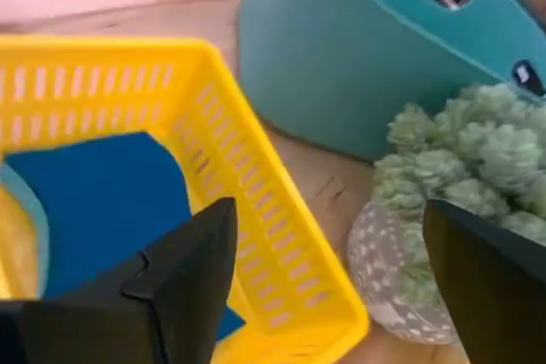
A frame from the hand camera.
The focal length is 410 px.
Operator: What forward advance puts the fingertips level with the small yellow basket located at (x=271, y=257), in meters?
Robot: 0.067 m
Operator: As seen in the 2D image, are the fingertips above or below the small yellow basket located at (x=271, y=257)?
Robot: above
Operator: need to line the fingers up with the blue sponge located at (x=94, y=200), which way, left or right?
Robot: left
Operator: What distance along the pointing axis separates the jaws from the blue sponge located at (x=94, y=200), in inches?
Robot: 2.5 in
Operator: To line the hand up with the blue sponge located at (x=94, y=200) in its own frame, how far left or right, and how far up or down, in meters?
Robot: left by 0.100 m / down by 0.028 m
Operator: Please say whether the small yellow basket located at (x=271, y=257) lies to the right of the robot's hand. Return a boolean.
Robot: false
